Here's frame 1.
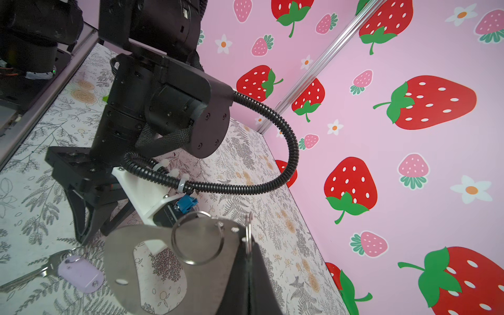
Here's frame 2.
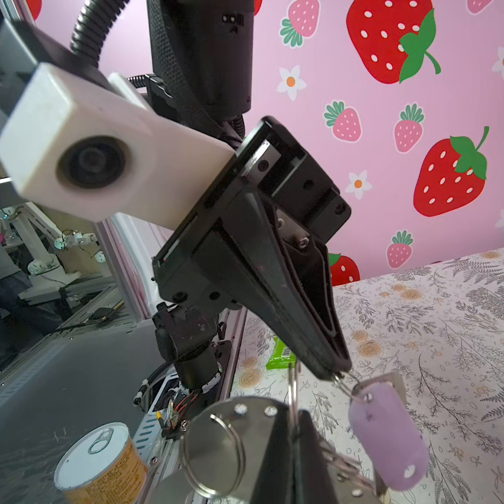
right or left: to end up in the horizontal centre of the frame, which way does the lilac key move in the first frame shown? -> right
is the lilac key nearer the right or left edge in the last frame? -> right
